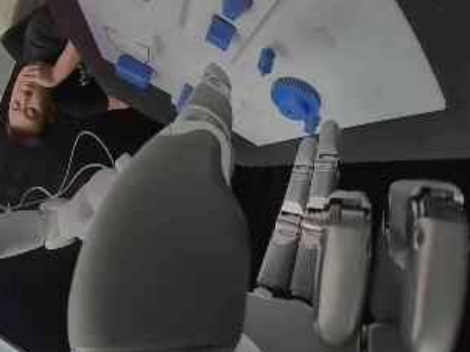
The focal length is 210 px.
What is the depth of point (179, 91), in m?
0.361
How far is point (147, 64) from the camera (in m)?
0.316
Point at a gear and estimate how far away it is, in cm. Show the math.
Pixel: (293, 97)
Endpoints: (273, 83), (319, 117)
Apparent size = sqrt((319 - 273)^2 + (117 - 83)^2) = 57 px
Actual size: about 6.6 cm
Distance = focal length * actual size / apparent size = 210 * 6.6 / 57 = 24.3 cm
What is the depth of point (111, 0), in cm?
19.1
